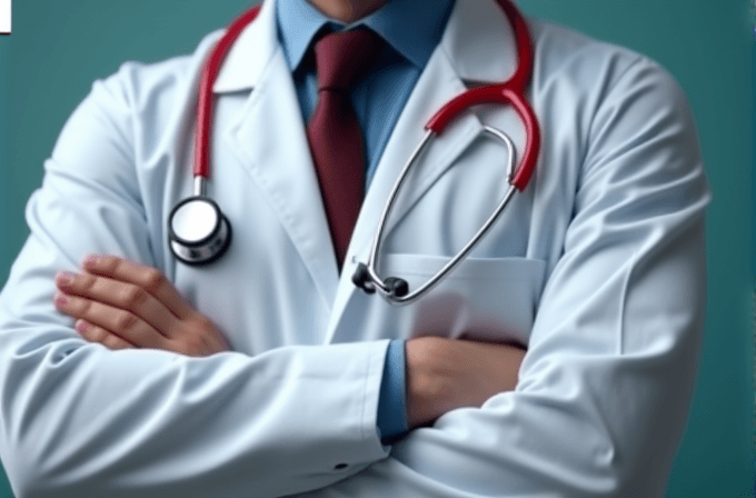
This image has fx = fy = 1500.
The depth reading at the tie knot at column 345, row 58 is 44 inches.
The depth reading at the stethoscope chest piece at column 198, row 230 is 42 inches.
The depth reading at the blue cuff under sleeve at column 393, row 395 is 39 inches.
